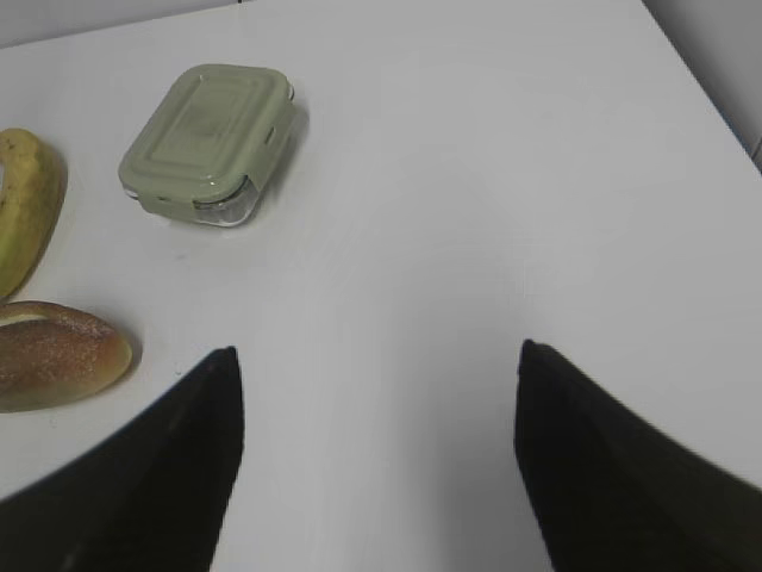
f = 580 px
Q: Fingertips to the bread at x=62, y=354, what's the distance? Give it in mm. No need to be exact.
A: 299 mm
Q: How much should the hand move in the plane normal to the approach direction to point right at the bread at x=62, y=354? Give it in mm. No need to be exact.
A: left 184 mm, down 121 mm
